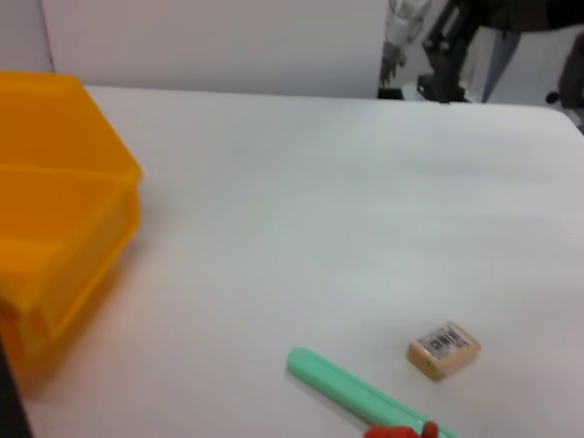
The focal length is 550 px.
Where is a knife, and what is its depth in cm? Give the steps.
Position in the image: (351, 391)
Endpoints: (346, 409), (363, 380)
Size in pixels = sqrt((363 - 346)^2 + (409 - 380)^2) = 34 px
Actual size: about 1.6 cm
Depth = focal length * actual size / size in pixels = 550 * 1.6 / 34 = 25.9 cm
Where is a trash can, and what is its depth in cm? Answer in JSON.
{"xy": [55, 209], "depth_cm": 37.3}
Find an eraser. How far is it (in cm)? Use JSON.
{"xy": [442, 349], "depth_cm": 29.6}
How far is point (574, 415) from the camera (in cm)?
27.8
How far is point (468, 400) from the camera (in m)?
0.285
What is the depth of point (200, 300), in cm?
34.9
